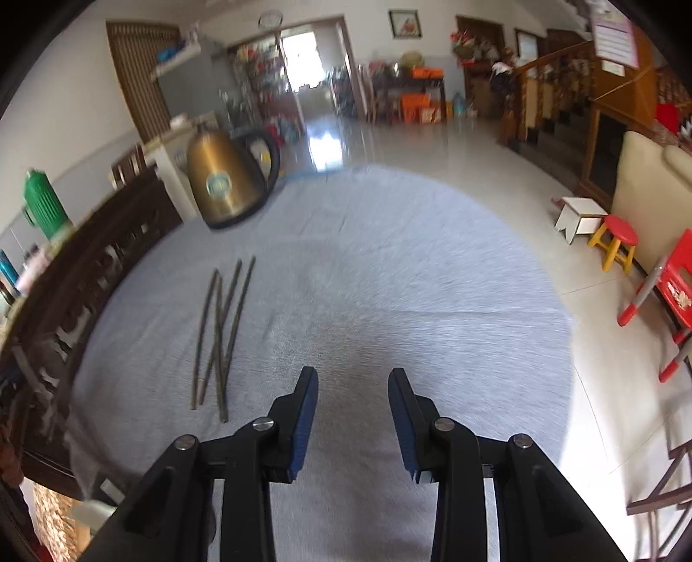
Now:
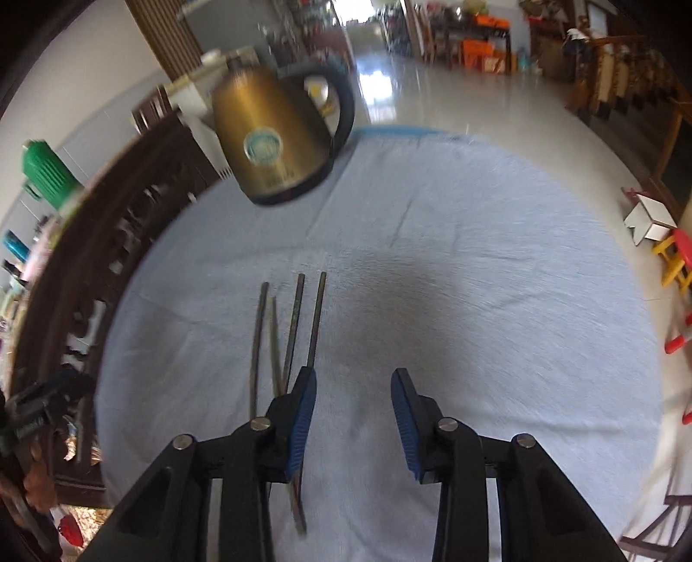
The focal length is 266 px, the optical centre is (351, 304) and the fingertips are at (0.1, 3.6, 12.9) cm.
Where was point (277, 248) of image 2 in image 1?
[225, 250]
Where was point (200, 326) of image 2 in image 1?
[165, 306]
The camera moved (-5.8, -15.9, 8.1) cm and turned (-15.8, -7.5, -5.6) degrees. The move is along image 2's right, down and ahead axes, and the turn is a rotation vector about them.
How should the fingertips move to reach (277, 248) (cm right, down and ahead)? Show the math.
Same point in image 1: (225, 250)
Lens distortion: too large to triangulate
Estimated depth ≈ 33.1 cm
Right of the camera ≈ -9.6 cm
Down from the camera ≈ -7.3 cm
From the fingertips = (right, down, depth) − fingertips = (-9.6, -7.3, 33.1) − (0.1, 3.6, 12.9) = (-9.7, -10.9, 20.2) cm
Is that point where the fingertips would close? no
